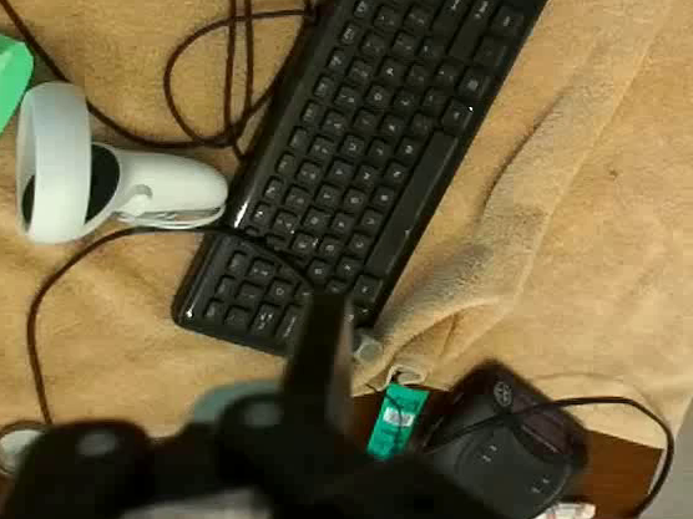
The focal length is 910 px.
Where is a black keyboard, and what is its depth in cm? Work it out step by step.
Pixel: (415, 64)
Edges: (318, 9), (495, 98)
Size in the image = sqrt((495 - 318)**2 + (98 - 9)**2) = 198 px
Actual size ~ 13.8 cm
Distance = focal length * actual size / size in the image = 910 * 13.8 / 198 = 63.4 cm
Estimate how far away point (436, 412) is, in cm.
75.7
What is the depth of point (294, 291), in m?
0.65
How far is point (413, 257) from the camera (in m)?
0.69
